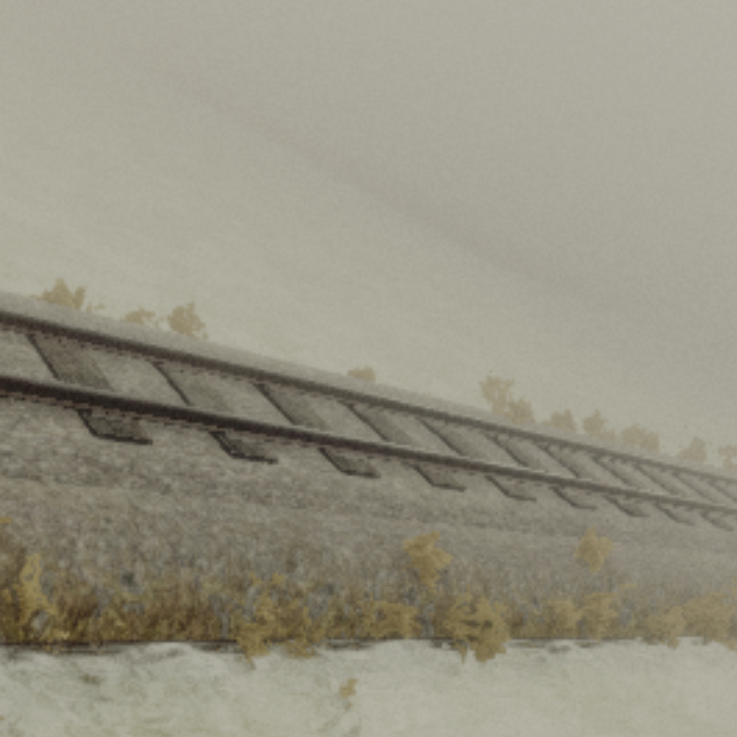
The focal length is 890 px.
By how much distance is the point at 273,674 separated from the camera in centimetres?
721

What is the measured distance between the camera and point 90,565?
6311 millimetres

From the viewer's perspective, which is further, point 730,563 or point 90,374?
point 730,563

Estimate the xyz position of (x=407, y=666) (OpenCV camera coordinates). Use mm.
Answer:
(379, 2875, 8216)

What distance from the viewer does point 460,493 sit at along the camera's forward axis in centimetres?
1062

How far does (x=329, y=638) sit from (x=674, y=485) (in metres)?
10.5

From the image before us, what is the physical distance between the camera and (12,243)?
16.5 meters

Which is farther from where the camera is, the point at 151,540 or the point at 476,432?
the point at 476,432

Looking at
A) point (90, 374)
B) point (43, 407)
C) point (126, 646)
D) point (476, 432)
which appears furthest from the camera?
point (476, 432)

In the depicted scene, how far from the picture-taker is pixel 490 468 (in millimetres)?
11598

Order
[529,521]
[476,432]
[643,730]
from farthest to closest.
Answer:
[476,432] > [529,521] > [643,730]

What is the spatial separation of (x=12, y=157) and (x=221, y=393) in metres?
15.7

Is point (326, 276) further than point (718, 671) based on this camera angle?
Yes

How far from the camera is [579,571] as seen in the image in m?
10.5

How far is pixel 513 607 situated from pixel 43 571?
17.2ft

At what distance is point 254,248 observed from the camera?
25.7m

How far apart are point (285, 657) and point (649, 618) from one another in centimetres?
582

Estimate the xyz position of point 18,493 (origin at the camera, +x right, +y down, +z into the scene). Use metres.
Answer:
(-2.61, 0.95, 6.51)

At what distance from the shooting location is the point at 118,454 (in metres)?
7.54
